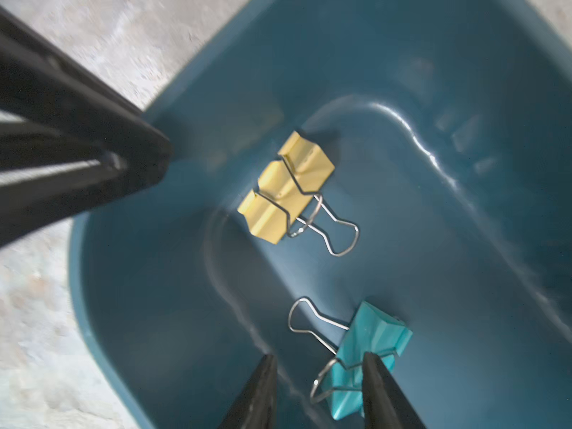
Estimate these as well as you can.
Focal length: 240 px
I'd like the distance from the camera to the teal clip at (376, 334). Answer in mm. Digits only.
122
Hey, is the hand aimed at the teal clip at (376, 334) to within about 50 millimetres? Write 1 for yes and 0 for no.
1
